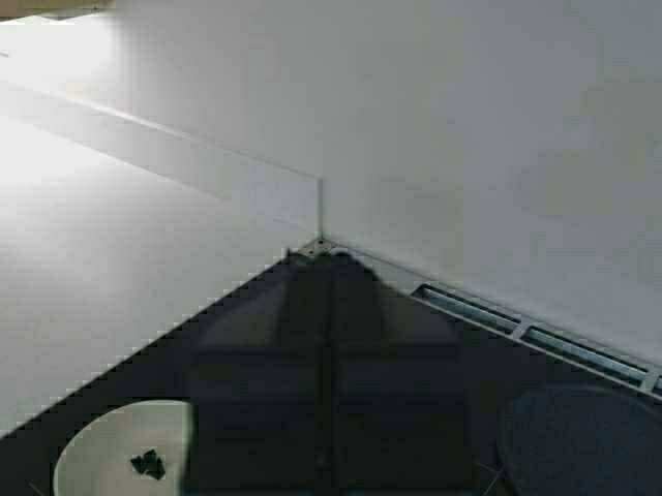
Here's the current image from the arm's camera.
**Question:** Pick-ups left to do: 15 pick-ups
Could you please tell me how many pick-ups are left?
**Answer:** 15 pick-ups

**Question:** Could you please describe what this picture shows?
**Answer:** A dark gripper, blurred in the middle, reaches over a dark surface in a corner between pale walls, with a white dish at the lower left, a dark round object at the lower right and a slotted metal strip along the right wall.

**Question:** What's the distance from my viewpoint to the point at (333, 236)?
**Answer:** approximately 104.9 centimetres

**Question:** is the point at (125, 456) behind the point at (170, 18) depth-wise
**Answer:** no

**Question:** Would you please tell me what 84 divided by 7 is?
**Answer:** It is 12.

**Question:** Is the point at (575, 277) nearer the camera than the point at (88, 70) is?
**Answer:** yes

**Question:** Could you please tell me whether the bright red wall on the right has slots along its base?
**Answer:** There is a slotted strip along its base, but that wall is pale grey rather than bright red.

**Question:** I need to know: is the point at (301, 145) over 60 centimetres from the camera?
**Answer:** yes

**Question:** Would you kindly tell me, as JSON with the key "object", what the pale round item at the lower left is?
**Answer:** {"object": "dish"}

